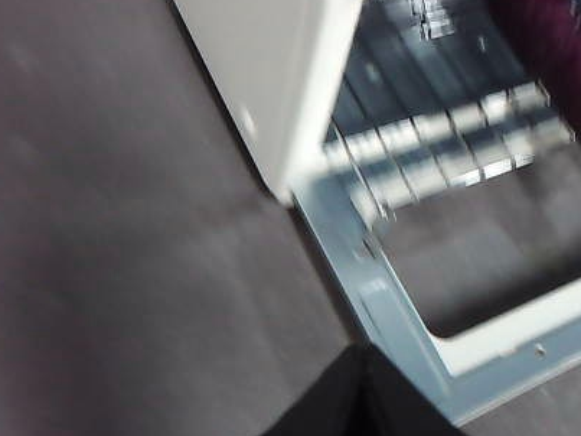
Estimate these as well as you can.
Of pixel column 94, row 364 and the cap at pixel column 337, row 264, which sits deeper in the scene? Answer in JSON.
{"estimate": null}
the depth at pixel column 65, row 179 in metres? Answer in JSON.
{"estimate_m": 0.421}
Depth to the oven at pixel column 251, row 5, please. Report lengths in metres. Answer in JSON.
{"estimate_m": 0.318}
